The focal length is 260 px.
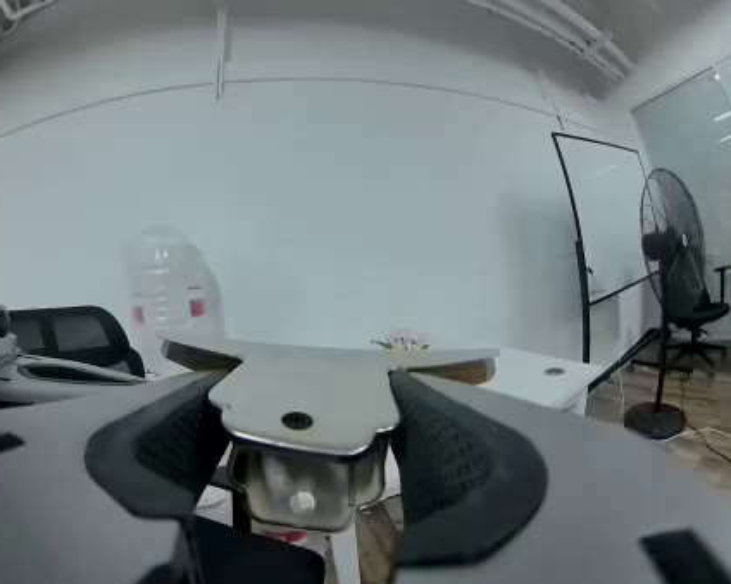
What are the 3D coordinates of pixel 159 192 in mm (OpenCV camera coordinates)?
(-882, -413, 846)

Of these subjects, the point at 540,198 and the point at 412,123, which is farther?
the point at 540,198

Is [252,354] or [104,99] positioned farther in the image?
[104,99]

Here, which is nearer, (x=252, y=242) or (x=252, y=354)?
(x=252, y=354)

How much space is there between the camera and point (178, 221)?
883mm

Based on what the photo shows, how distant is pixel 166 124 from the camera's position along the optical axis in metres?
0.829

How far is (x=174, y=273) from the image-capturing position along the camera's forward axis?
27.37 inches

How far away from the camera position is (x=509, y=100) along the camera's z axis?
152.2 cm

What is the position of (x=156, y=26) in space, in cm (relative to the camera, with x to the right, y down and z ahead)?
(-116.0, -153.4, 71.4)

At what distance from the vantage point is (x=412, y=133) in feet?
4.072

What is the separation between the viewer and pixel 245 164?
0.969 meters

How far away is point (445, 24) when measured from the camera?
1383mm

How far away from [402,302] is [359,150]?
0.748 m

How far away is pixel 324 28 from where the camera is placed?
1078 mm

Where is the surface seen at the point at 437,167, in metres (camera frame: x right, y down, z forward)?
(0.398, -0.638, 1.285)

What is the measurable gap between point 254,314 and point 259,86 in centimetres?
111.8

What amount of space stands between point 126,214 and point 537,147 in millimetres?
2515

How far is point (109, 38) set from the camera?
0.611m

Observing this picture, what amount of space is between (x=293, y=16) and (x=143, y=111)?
1091 millimetres

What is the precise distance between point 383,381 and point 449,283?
126.7 centimetres

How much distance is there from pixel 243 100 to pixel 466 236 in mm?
1323
